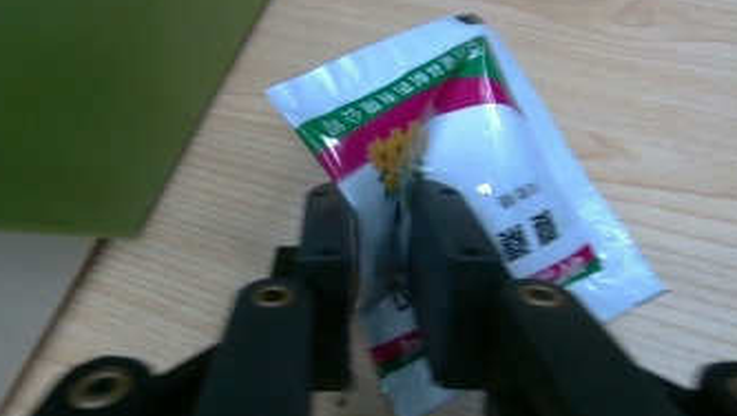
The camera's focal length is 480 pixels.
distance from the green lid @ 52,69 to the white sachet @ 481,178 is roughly 3in
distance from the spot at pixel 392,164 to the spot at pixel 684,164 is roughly 4in
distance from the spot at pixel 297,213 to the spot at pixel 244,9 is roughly 3in
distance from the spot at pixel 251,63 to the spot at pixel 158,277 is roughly 3in
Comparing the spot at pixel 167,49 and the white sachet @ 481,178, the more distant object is the spot at pixel 167,49.
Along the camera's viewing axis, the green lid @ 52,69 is 3in out.
